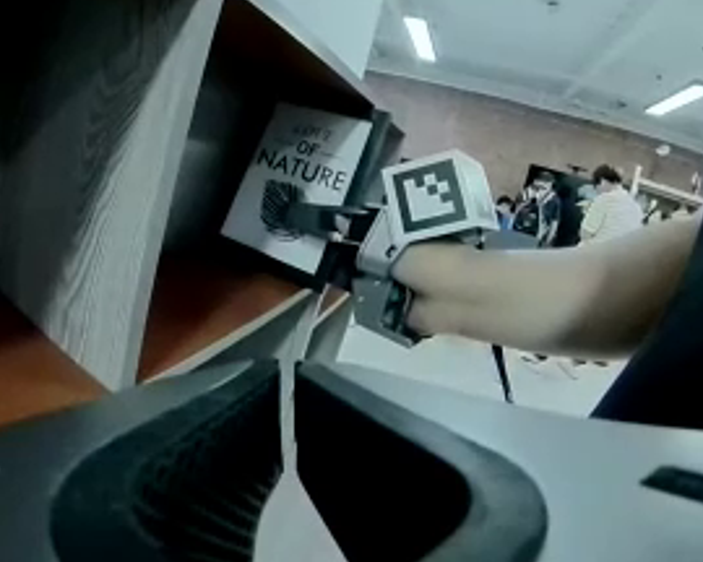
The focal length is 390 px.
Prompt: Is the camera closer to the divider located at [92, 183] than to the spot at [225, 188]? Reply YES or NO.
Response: YES

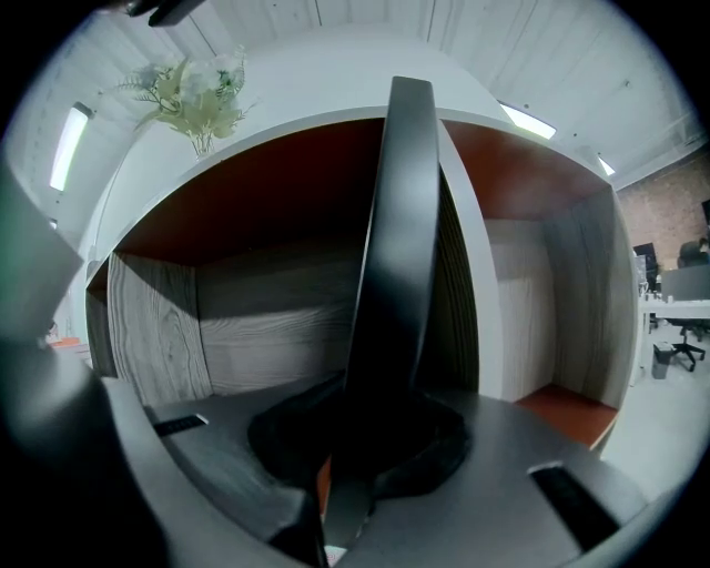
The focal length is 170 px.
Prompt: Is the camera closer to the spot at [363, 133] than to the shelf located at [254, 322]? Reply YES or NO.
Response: YES

